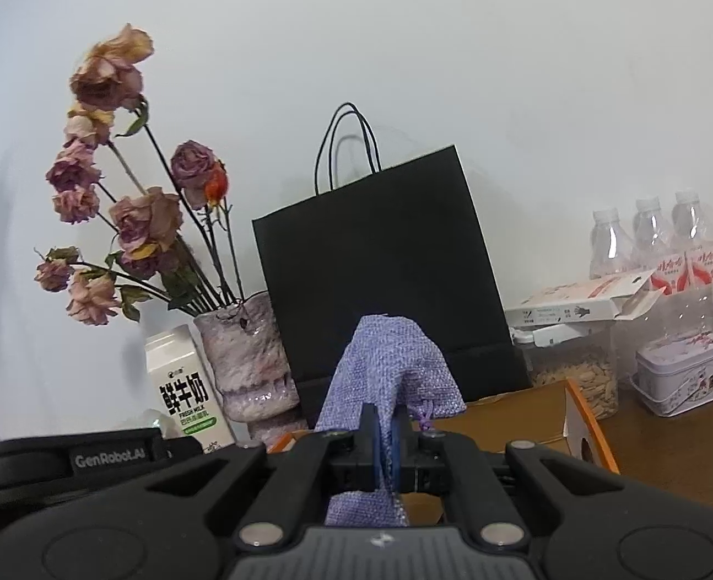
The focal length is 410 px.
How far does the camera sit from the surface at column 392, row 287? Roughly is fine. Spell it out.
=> seventeen inches
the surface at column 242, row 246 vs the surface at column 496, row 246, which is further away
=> the surface at column 242, row 246
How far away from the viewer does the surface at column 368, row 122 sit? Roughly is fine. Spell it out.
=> twenty inches
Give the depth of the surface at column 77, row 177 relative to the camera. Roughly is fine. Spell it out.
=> fifteen inches
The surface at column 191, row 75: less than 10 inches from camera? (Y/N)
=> N
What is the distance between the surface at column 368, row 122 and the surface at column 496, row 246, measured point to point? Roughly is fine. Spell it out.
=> nine inches
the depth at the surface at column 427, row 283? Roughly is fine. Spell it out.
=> sixteen inches
